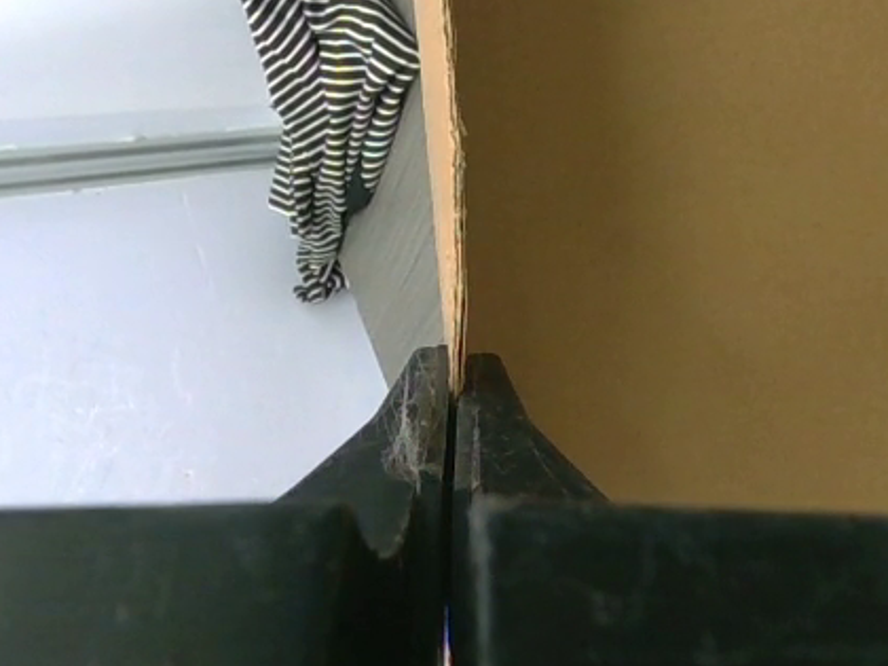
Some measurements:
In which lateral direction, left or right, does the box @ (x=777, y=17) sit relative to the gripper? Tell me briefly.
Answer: Easy: right.
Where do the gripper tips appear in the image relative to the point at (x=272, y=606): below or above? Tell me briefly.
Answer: In the image, the gripper tips are above the point at (x=272, y=606).
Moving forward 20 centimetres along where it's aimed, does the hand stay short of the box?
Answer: No.
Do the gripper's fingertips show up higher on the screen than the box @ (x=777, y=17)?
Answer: No.
